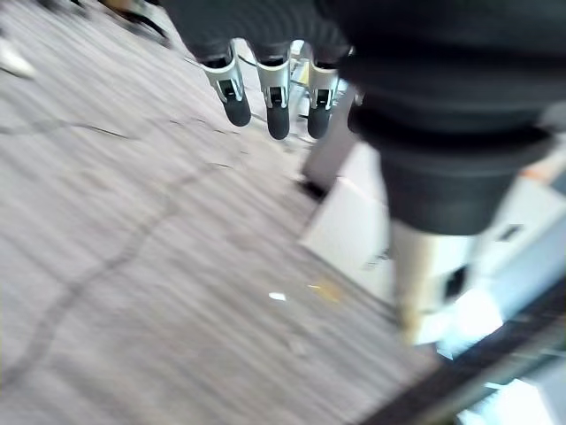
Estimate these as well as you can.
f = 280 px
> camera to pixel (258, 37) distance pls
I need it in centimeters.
6.2 centimeters
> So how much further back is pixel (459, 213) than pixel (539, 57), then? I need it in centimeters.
4.2 centimeters
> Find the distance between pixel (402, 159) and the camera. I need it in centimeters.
7.4 centimeters
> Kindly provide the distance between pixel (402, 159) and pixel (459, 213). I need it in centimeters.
2.9 centimeters
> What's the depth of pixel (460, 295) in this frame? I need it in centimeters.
12.6 centimeters
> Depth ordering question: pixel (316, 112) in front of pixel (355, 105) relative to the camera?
no
